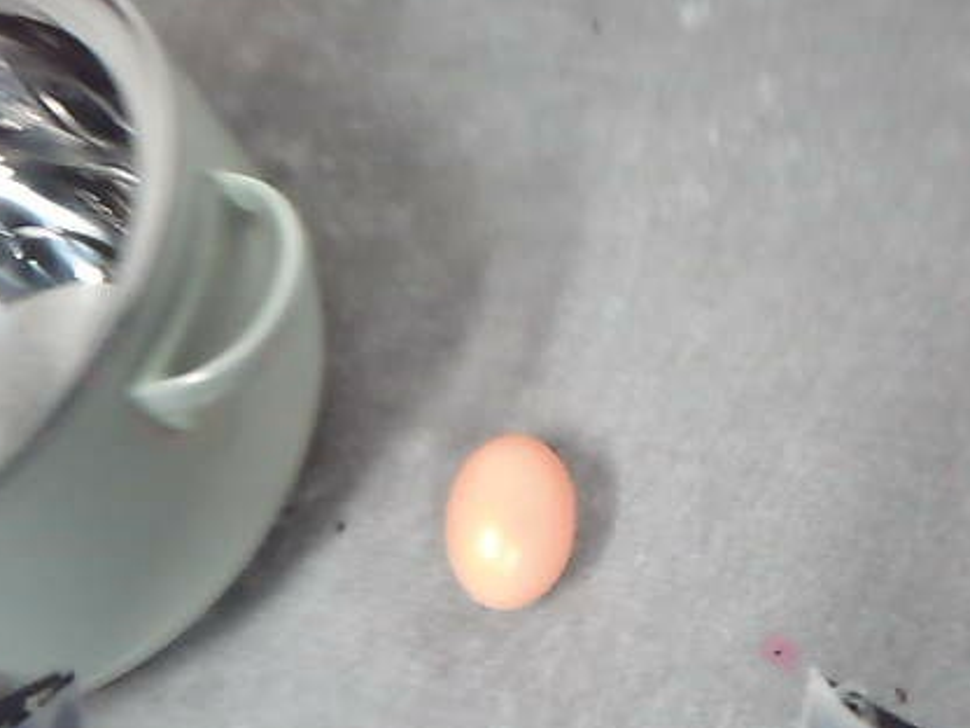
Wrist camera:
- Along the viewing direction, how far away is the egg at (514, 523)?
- about 0.328 metres
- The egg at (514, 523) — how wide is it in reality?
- about 0.042 metres
